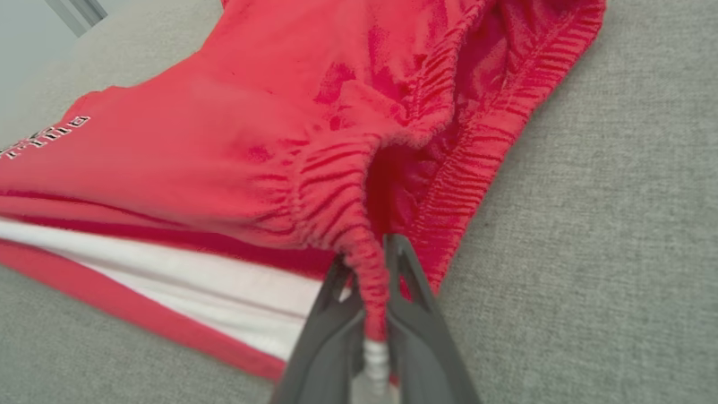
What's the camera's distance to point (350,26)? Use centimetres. 18 cm
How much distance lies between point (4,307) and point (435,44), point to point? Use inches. 10 in
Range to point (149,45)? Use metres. 0.36 m
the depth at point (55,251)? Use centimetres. 18 cm
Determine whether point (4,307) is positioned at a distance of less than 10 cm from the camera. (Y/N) N
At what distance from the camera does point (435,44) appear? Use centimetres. 17 cm
